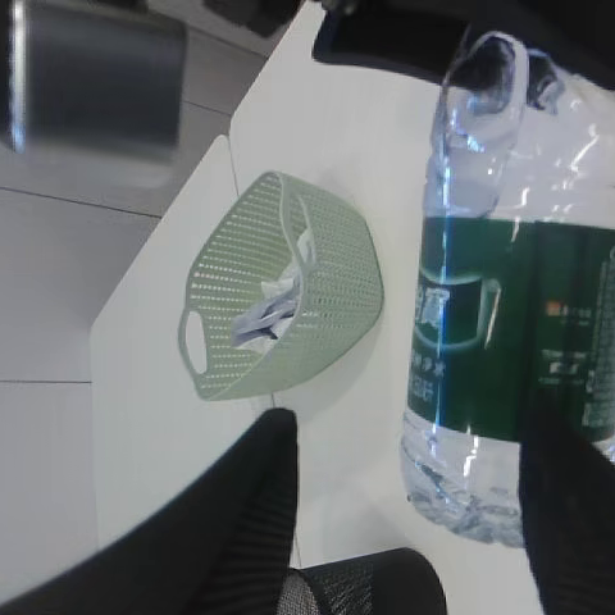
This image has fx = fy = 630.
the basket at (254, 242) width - 8.9 in
